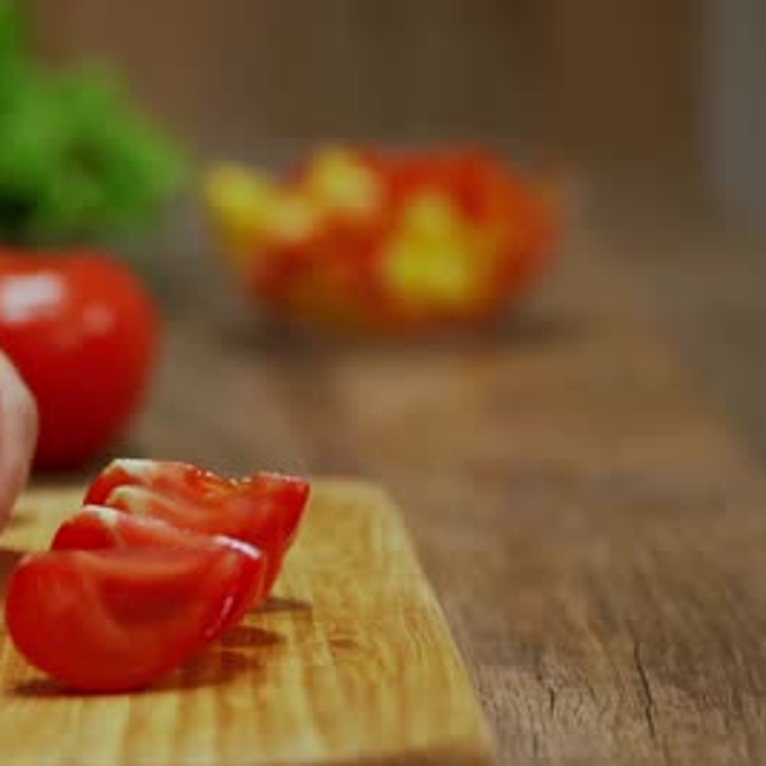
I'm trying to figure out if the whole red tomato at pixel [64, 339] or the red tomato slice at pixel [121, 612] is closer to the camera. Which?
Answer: The red tomato slice
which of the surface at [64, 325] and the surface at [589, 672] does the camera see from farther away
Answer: The surface at [64, 325]
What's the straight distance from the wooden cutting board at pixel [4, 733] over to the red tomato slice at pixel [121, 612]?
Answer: About 5 centimeters
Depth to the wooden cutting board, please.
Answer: About 91 centimeters
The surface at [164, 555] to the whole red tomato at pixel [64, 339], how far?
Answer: About 41 centimeters
